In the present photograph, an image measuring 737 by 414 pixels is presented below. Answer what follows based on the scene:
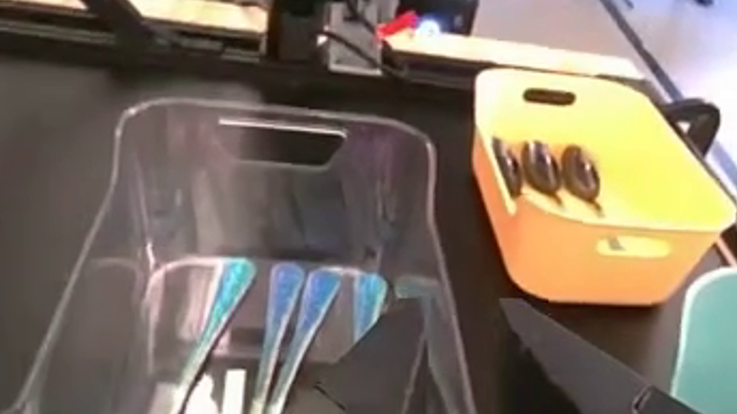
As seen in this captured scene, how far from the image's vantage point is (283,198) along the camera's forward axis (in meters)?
0.43

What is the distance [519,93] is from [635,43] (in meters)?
3.16

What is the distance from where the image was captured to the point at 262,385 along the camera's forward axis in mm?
371

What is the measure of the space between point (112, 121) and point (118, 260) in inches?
9.40

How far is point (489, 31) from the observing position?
3.23 m

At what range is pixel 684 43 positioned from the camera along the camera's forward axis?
3514 millimetres

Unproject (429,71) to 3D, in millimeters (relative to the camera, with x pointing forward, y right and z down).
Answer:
(713, 63, -138)

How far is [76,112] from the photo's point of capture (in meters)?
0.58

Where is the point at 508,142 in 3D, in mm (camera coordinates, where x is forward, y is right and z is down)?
(582, 119, -54)

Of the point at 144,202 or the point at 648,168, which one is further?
the point at 648,168

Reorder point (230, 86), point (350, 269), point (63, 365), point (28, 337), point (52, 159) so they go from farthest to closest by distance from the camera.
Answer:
1. point (230, 86)
2. point (52, 159)
3. point (350, 269)
4. point (28, 337)
5. point (63, 365)

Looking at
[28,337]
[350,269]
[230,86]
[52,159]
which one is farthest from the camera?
[230,86]

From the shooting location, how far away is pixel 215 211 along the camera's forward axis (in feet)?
1.42

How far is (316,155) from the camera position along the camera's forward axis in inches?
16.82

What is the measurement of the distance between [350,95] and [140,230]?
0.31 metres

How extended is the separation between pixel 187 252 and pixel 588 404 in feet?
1.30

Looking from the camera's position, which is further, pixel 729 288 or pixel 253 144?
pixel 253 144

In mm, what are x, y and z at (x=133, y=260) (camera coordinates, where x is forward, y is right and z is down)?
(397, -131, 30)

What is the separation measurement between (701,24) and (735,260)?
3.83 m

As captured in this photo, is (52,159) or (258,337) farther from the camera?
(52,159)

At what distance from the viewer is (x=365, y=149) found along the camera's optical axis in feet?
1.36

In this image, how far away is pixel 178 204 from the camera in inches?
16.62

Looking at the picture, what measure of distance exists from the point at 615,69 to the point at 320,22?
14.87 inches
